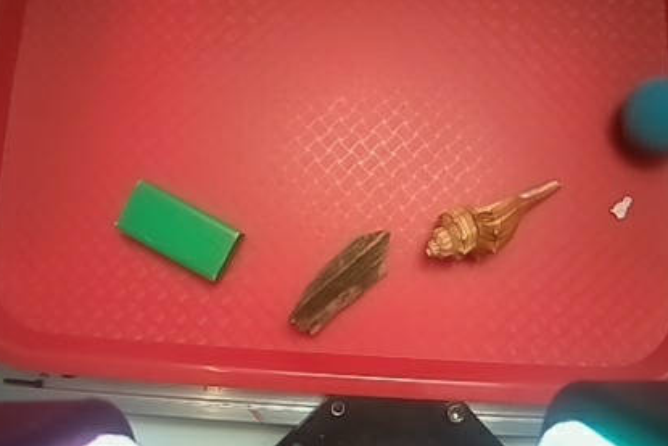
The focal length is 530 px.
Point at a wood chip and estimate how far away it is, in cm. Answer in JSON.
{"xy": [340, 280], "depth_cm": 26.5}
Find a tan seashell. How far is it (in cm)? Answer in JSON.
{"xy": [483, 226], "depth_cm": 26.7}
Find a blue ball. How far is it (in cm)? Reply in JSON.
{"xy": [660, 113], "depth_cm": 26.3}
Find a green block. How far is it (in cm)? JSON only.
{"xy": [177, 231], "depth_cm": 27.0}
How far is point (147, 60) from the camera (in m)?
0.29
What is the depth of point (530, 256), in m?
0.28
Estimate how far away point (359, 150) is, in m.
0.28
